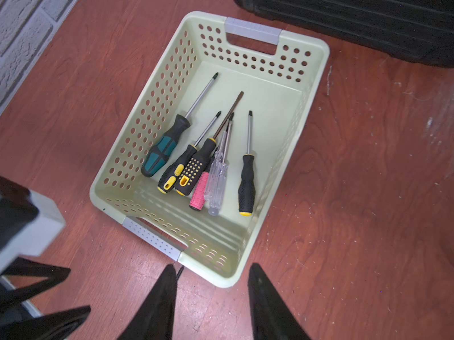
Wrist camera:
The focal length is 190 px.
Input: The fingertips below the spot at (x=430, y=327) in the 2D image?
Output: no
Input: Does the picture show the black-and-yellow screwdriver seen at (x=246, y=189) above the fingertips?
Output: yes
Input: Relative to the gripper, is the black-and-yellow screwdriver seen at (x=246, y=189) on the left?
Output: no
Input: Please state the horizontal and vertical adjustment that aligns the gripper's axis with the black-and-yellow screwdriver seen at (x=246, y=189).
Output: 4.2 centimetres right / 5.8 centimetres down
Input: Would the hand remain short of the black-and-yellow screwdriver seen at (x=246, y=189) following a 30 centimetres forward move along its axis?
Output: no
